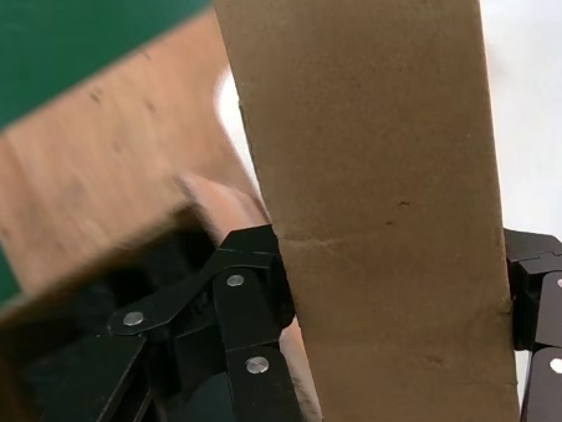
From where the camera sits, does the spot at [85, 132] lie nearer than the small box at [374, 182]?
No
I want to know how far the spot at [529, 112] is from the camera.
Roughly 48.8 centimetres
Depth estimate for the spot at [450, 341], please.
Roughly 13.2 centimetres
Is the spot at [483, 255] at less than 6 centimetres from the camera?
No
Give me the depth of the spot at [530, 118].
Roughly 48.8 centimetres
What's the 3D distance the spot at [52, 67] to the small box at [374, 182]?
Roughly 54.4 centimetres
